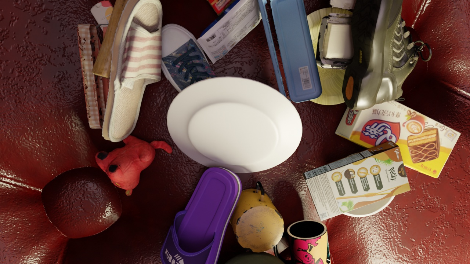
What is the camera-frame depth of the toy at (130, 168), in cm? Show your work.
Edge pixels: (163, 141), (118, 187)
Actual span parallel to the image plane ~ 12.5 cm
Span in the image = sqrt((163 - 118)**2 + (187 - 141)**2) = 64 px
Focal length ~ 340 px
Depth = focal length * actual span / span in the image = 340 * 12.5 / 64 = 66.4 cm
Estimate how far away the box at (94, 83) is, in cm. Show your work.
Edge pixels: (88, 24), (101, 128)
Actual span parallel to the image plane ~ 18.7 cm
Span in the image = sqrt((101 - 88)**2 + (128 - 24)**2) = 105 px
Depth = focal length * actual span / span in the image = 340 * 18.7 / 105 = 60.6 cm
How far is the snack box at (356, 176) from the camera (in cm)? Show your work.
Edge pixels: (311, 197), (404, 165)
Actual span parallel to the image plane ~ 19.7 cm
Span in the image = sqrt((404 - 311)**2 + (197 - 165)**2) = 98 px
Depth = focal length * actual span / span in the image = 340 * 19.7 / 98 = 68.3 cm
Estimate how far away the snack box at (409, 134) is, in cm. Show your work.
Edge pixels: (346, 109), (449, 156)
Actual span parallel to the image plane ~ 23.9 cm
Span in the image = sqrt((449 - 346)**2 + (156 - 109)**2) = 113 px
Depth = focal length * actual span / span in the image = 340 * 23.9 / 113 = 71.9 cm
